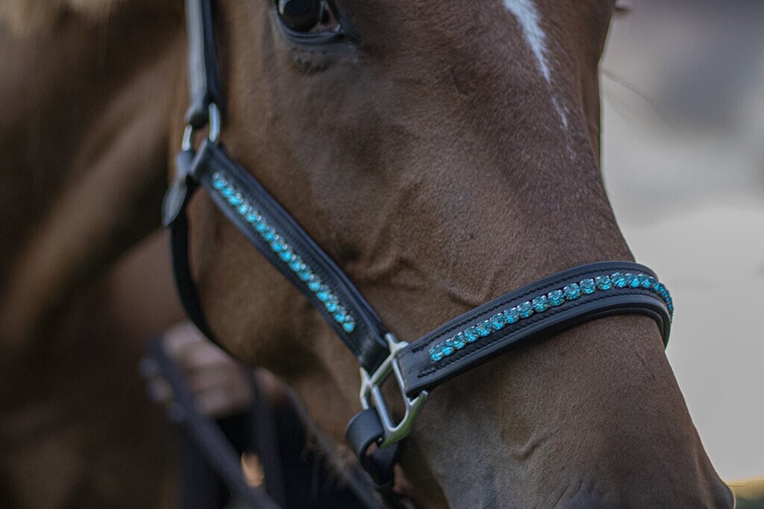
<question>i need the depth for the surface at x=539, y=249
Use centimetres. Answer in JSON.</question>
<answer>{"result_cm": 78.8}</answer>
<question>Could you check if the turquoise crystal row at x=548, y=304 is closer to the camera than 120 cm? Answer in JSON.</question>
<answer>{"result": true}</answer>
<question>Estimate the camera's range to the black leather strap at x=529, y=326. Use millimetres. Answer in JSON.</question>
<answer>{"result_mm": 772}</answer>
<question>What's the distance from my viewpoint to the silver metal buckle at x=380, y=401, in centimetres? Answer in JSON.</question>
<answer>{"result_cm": 85.0}</answer>
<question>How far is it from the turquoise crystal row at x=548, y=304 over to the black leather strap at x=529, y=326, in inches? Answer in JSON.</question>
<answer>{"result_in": 0.7}</answer>
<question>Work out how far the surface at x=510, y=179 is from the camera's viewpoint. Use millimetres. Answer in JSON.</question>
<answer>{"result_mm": 805}</answer>
